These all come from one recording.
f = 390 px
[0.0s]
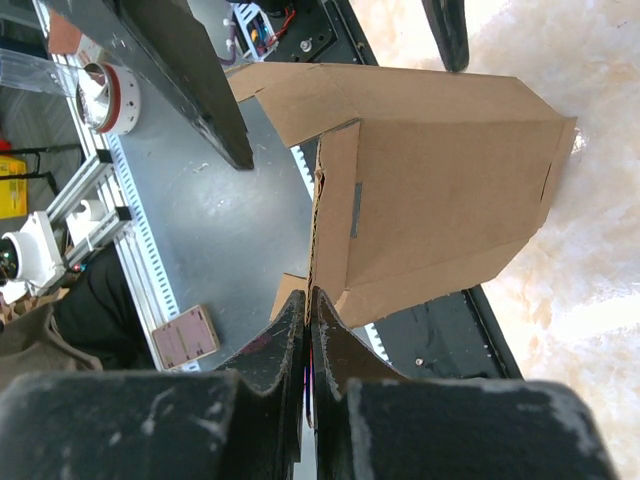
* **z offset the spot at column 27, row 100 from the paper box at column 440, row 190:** 259 centimeters
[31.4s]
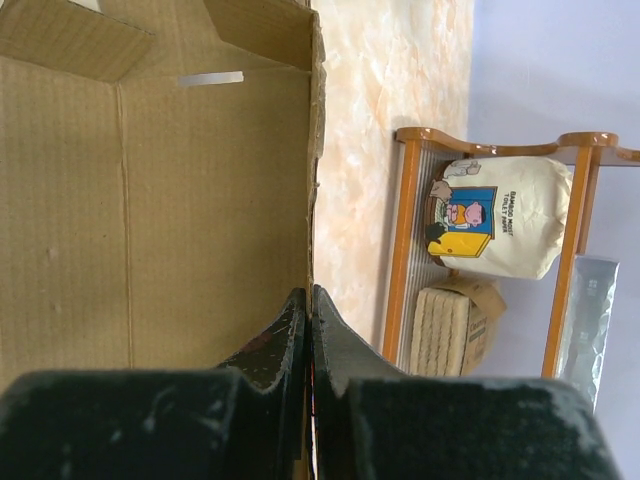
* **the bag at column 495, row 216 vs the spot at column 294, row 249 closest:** The spot at column 294, row 249
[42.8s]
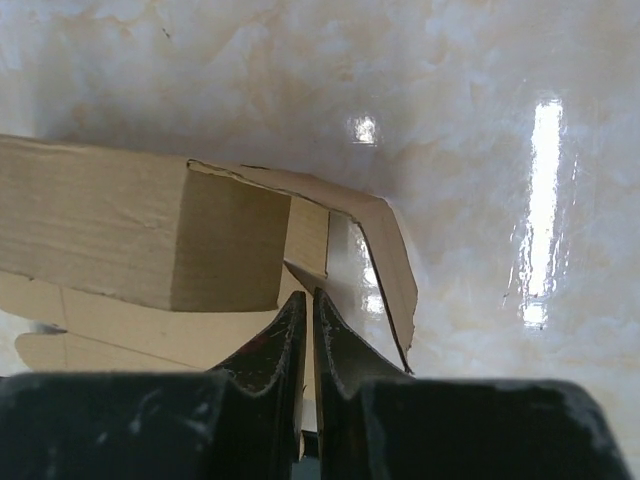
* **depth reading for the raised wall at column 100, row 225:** 13 centimeters
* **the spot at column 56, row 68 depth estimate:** 23 centimeters
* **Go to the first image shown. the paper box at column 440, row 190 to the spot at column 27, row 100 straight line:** 354 centimeters
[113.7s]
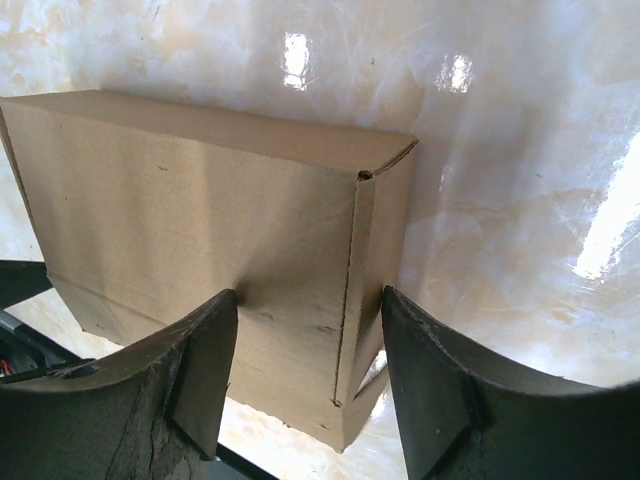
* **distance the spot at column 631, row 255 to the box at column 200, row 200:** 15 centimeters
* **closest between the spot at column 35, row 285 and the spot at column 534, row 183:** The spot at column 534, row 183
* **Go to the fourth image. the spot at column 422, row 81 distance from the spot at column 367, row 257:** 7 centimeters
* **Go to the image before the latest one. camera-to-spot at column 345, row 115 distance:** 19 centimeters
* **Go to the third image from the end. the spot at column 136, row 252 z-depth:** 19 centimeters
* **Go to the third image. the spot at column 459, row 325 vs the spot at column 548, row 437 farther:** The spot at column 459, row 325
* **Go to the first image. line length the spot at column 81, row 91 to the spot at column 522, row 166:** 70 centimeters
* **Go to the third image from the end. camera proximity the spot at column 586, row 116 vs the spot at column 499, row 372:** The spot at column 586, row 116
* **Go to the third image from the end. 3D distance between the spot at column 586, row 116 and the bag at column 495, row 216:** 23 centimeters
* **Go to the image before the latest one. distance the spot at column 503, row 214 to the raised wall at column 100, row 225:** 17 centimeters
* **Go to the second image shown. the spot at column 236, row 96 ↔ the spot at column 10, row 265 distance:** 11 centimeters
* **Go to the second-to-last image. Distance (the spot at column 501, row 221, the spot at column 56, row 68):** 26 centimeters
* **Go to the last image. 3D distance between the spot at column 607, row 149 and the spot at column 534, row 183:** 2 centimeters
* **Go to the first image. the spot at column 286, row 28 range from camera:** 49 centimeters
